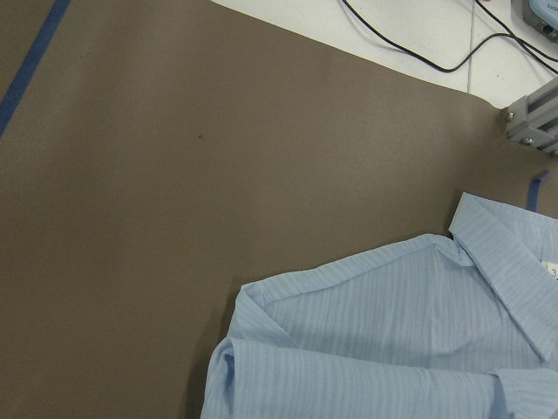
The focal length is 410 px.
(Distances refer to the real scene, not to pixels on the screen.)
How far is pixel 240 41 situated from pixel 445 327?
0.265 meters

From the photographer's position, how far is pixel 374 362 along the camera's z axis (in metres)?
0.268

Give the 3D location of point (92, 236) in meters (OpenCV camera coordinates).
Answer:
(-0.114, 0.015, 0.249)

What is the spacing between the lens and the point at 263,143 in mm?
297

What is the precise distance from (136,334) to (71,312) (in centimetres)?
3.9

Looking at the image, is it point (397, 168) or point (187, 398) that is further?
point (397, 168)

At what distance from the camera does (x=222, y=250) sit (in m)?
0.267

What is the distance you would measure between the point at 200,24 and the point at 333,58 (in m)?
0.110

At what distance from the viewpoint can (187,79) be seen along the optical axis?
0.972 ft

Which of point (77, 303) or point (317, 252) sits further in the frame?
point (317, 252)

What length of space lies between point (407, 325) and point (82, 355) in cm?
20.8

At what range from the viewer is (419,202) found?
0.317 metres

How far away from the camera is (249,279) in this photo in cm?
26.6

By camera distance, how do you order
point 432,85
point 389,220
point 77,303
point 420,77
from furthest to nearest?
point 420,77
point 432,85
point 389,220
point 77,303

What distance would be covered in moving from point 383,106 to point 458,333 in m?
0.184

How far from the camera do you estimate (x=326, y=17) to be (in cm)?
48.5

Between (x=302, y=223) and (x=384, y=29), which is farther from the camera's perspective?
(x=384, y=29)

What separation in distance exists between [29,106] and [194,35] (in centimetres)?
12.7

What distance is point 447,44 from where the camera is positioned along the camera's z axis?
1.718 ft

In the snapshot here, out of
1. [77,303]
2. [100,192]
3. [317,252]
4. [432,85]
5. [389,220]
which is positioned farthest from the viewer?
[432,85]

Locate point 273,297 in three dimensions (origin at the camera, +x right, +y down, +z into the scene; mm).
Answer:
(-4, 56, 266)

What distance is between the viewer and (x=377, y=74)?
343 millimetres

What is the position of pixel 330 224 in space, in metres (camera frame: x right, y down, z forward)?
(0.036, 0.009, 0.292)
